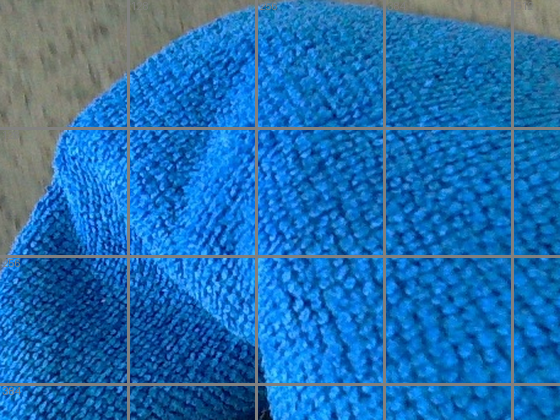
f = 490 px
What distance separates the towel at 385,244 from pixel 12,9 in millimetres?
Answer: 119 mm.
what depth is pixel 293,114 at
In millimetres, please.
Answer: 66 mm.
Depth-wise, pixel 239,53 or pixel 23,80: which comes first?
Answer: Pixel 239,53.
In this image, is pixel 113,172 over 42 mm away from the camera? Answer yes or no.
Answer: Yes.
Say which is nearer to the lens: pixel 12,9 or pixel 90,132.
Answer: Pixel 90,132.
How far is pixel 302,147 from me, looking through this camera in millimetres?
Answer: 63 mm.
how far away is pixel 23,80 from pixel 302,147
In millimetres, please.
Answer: 92 mm.
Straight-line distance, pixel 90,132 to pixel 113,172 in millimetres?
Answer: 9 mm.
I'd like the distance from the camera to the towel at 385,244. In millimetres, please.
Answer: 59 mm.
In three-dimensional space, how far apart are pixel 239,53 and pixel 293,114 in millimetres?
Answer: 16 mm.
